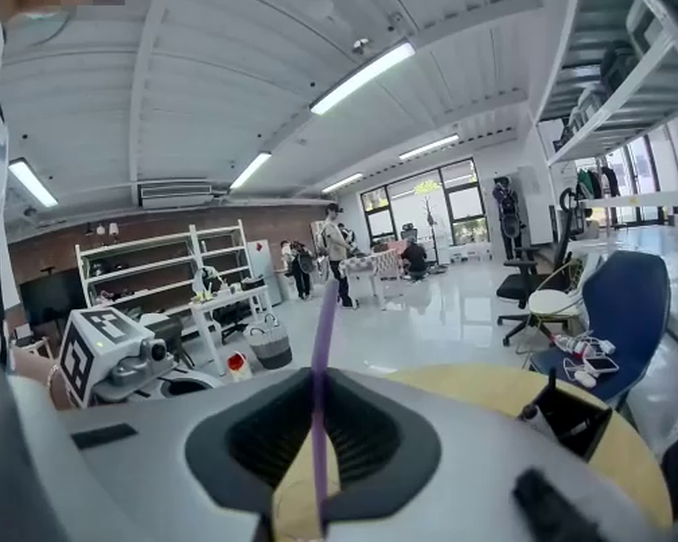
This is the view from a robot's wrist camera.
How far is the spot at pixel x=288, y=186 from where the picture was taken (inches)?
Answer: 187.0 inches.
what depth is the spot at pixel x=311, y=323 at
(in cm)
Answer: 311.9 centimeters.
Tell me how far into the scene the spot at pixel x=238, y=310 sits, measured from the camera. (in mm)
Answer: 2781 millimeters.
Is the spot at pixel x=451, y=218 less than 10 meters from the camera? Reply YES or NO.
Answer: YES.
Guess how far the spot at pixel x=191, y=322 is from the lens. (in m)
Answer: 3.245 meters.
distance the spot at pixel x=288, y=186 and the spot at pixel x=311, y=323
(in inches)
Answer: 136.4 inches.
